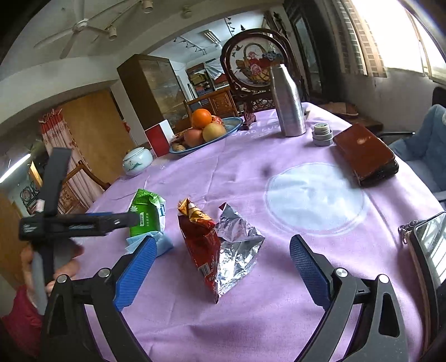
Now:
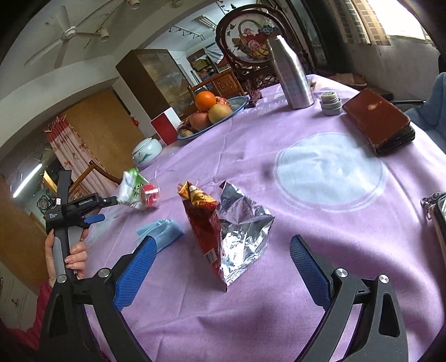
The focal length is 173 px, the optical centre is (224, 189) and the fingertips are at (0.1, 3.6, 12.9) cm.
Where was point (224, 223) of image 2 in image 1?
[221, 240]
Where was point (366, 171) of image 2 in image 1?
[350, 201]
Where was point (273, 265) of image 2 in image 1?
[261, 280]
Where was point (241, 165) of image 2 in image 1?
[233, 187]
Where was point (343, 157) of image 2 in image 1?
[329, 187]
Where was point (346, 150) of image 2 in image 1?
[332, 180]
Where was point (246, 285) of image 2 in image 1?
[236, 297]
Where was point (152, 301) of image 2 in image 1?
[142, 309]
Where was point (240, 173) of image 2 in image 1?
[231, 195]
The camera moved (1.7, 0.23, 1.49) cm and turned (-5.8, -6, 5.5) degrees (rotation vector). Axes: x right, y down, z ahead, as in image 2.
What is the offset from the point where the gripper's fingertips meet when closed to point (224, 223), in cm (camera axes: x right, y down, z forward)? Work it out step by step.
In image 1: (221, 240)
Lens distortion: small
Corrected for the turn = (221, 240) rotated by (5.8, 6, -5.5) degrees = (243, 221)
Disparity in x = 243 - 224 = 19 px
Pixels from centre = 243 - 224 = 19 px
Depth = (focal length × move right - pixels from centre × move ahead) / disparity = (173 × 1.7 - 19 × 1.49) / 19 = (294.1 - 28.31) / 19 = 265.79 / 19 = 14.0 cm
Right of the camera = (x - centre x) × depth / focal length = (224 - 224) × 14.0 / 173 = 0.0 cm
Down from the camera = (y - centre y) × depth / focal length = (223 - 189) × 14.0 / 173 = 2.8 cm
Offset = (right, down, depth) - fingertips = (0.0, 2.8, 14.0) - (0.1, 3.6, 12.9) = (-0.1, -0.8, 1.1) cm
Between the fingers? maybe
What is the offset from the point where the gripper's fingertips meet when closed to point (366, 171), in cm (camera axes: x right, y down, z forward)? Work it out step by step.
In image 1: (350, 201)
Lens distortion: too large to triangulate
Estimated depth ≈ 15.5 cm
Right of the camera ≈ 17.2 cm
Down from the camera ≈ -2.2 cm
Offset = (right, down, depth) - fingertips = (17.2, -2.2, 15.5) - (0.1, 3.6, 12.9) = (17.1, -5.8, 2.6) cm
Between the fingers? no
